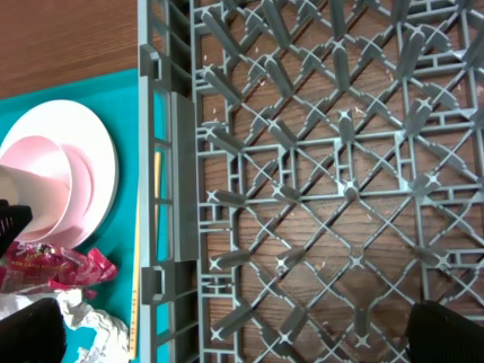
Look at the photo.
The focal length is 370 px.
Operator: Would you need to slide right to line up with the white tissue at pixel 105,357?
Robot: no
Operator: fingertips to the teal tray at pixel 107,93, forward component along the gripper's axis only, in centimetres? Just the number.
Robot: 37.8
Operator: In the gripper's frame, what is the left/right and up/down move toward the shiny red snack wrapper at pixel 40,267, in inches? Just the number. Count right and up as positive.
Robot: (-8.5, -6.9)
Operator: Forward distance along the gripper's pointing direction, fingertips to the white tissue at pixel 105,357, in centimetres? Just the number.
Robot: 20.1
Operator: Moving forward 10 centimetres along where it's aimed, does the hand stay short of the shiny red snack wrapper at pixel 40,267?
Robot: yes
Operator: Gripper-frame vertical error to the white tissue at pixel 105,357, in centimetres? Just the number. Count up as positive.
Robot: -25.5
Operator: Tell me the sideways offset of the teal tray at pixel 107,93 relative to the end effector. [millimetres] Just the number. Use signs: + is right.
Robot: -159
